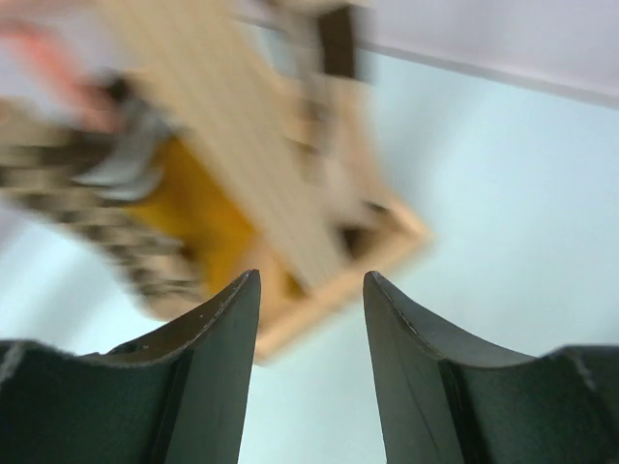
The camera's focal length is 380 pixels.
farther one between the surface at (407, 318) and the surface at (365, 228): The surface at (365, 228)
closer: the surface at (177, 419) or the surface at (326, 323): The surface at (177, 419)
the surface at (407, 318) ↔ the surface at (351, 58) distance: 261 millimetres
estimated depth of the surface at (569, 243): 408 millimetres
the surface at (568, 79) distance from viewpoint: 497 millimetres
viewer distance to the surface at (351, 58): 299 millimetres
